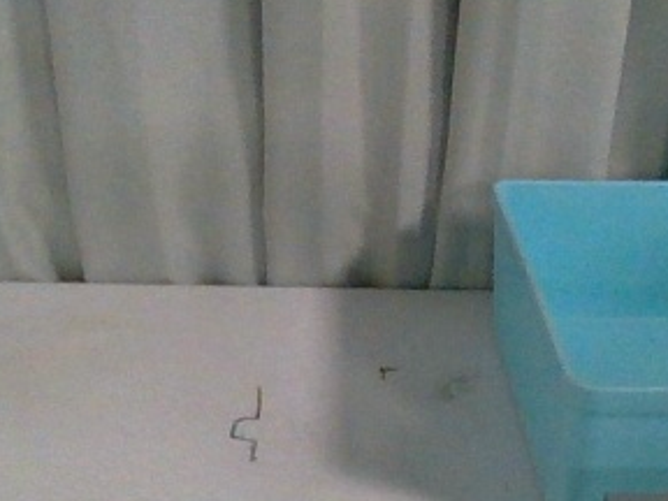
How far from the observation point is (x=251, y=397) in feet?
1.844

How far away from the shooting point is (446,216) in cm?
64.7

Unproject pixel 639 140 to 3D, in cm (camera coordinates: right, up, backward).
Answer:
(20.6, 7.4, -63.1)

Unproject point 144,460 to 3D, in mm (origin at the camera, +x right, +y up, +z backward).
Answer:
(-105, -117, -510)

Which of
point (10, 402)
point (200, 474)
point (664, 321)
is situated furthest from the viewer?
point (664, 321)

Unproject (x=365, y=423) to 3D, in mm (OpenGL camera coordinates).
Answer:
(18, -102, -539)

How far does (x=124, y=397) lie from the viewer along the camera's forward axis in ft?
1.841

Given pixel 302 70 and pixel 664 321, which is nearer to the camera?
pixel 302 70

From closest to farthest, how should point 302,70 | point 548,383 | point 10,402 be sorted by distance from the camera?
point 548,383
point 10,402
point 302,70

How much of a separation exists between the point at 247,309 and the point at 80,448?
175 millimetres

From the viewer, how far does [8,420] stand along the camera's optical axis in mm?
540

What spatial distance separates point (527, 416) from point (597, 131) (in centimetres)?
21.1

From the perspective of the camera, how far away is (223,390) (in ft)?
1.859

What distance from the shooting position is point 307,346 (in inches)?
24.12

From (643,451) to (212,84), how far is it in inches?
13.92

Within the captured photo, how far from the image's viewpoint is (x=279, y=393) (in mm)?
565

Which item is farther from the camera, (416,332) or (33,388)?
(416,332)

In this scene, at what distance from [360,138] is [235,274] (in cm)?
14.2

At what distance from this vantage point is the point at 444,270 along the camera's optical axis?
67.5 centimetres

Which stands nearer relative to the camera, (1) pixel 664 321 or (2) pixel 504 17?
(2) pixel 504 17

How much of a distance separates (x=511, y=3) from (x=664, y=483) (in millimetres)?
296

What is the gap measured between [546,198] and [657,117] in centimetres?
9.7

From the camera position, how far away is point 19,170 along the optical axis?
2.111 ft
